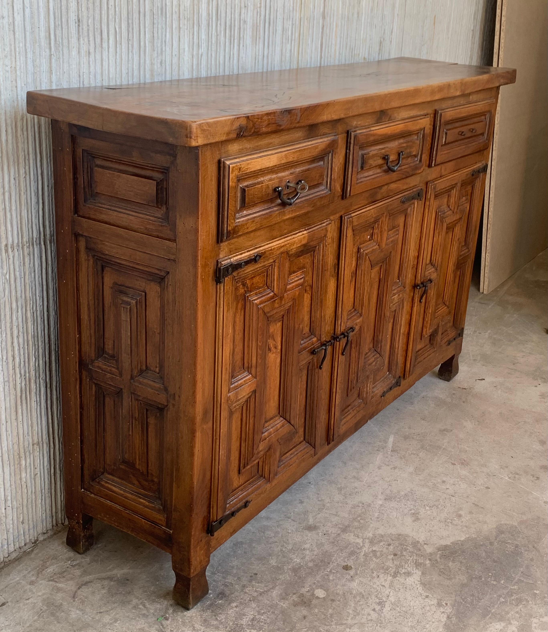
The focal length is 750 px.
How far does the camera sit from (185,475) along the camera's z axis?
1.74 m

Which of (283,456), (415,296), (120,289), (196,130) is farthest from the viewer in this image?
(415,296)

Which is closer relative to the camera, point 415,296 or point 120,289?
point 120,289

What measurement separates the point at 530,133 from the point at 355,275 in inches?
99.2

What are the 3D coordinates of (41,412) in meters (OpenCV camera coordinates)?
(-0.62, 0.26, 2.01)

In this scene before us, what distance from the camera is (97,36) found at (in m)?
1.84

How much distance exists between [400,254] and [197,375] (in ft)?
3.32

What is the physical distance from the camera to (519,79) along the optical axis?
3883mm

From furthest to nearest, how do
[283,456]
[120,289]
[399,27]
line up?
[399,27]
[283,456]
[120,289]

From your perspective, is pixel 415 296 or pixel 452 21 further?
pixel 452 21

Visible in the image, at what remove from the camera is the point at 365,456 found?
2.59 meters

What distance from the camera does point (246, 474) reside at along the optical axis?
1.94m

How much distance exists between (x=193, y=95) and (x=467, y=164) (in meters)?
1.28

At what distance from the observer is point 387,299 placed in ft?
7.84

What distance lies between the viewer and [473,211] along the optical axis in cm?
287

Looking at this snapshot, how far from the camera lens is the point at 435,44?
3.35 metres

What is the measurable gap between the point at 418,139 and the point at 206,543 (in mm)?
1318

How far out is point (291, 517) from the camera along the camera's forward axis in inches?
88.7

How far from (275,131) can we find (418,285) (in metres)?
1.09

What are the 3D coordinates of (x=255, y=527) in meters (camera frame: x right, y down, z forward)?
(-0.05, 0.62, 2.20)

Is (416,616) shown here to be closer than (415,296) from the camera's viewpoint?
Yes

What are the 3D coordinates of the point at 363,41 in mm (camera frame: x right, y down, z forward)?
(338, -1038, 2848)

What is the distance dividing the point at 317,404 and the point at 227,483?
41 cm
